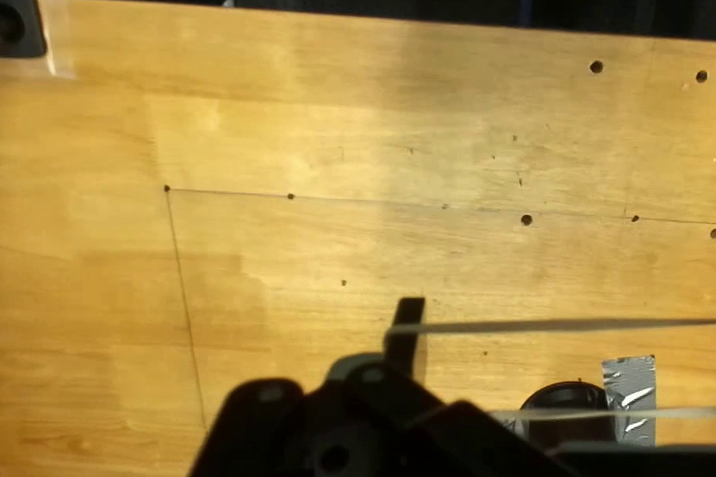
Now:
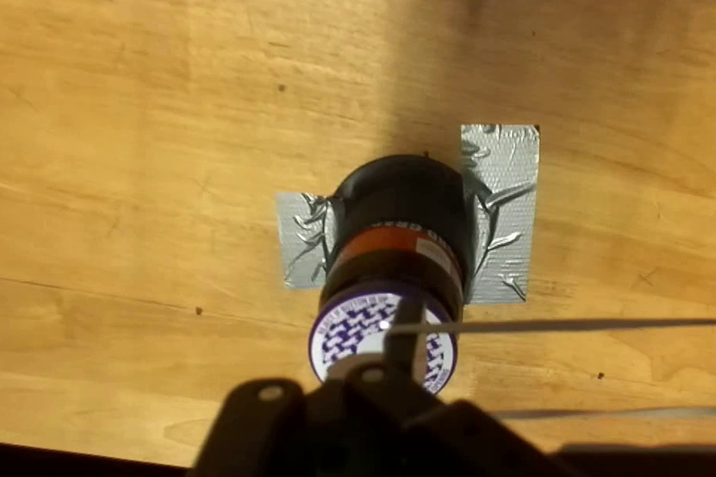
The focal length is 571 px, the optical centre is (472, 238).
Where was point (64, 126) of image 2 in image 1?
hidden
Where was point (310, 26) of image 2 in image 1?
[503, 317]
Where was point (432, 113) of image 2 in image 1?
[582, 355]
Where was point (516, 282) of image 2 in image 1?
hidden
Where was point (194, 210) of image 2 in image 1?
hidden
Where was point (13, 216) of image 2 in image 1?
hidden
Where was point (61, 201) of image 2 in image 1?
hidden
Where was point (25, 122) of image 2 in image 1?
hidden
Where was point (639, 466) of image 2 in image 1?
on the gripper
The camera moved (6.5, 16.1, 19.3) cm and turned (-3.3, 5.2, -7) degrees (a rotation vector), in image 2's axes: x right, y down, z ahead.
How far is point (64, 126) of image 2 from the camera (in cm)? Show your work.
In image 1: hidden, so can't triangulate
Depth by eye ≈ 34.1 cm
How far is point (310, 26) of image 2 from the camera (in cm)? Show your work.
In image 1: (503, 317)
Lens distortion: small
Without the rotation = (503, 317) rotated by (3.3, -5.2, 7) degrees = (443, 284)
Disparity in y = 284 − 26 = 258 px
Pixels from centre = 284 − 238 = 46 px
Depth = (focal length × move down − pixels from centre × move ahead) ÷ disparity = (571 × 16.1 − 46 × 19.3) ÷ 258 = (9193.1 − 887.8) ÷ 258 = 8305.3 ÷ 258 = 32.2 cm
